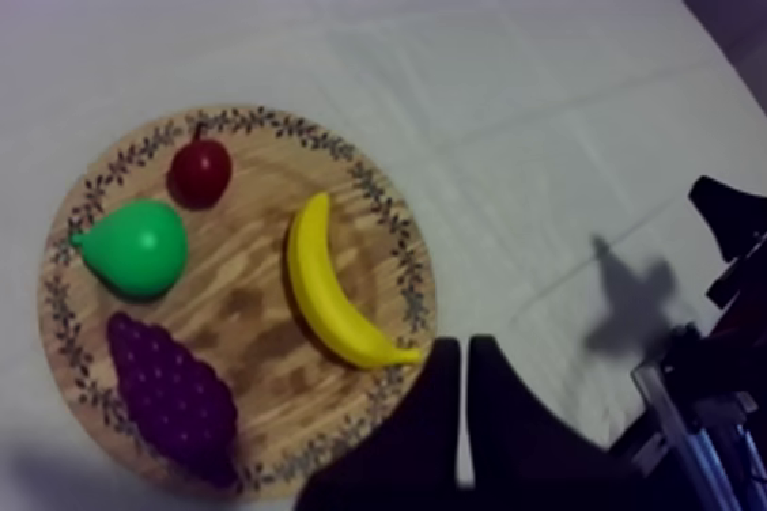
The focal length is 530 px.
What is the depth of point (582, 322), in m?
0.523
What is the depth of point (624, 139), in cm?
67.8
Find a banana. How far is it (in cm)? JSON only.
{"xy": [321, 288], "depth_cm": 38.8}
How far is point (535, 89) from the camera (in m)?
0.639
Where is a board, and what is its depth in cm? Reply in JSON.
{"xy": [245, 292], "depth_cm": 39.6}
